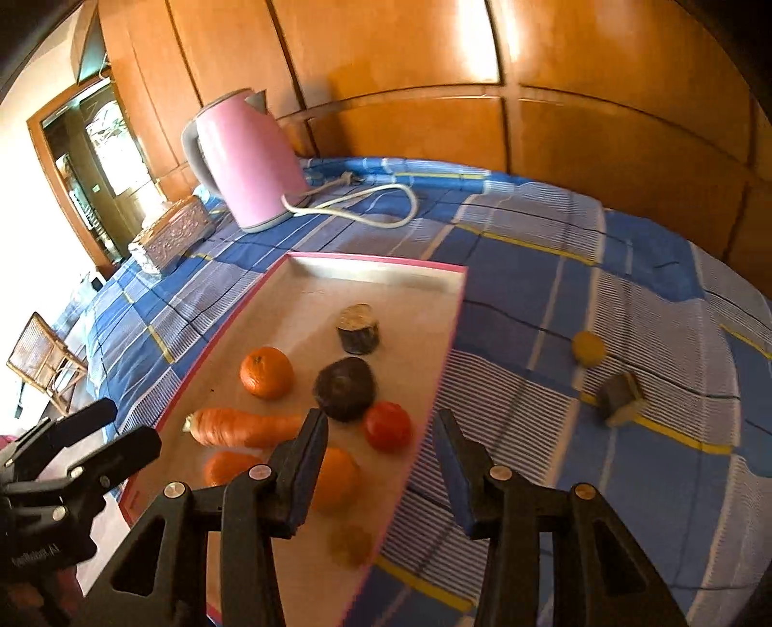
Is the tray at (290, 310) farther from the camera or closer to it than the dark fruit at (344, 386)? farther
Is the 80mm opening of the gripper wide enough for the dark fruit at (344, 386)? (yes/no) yes
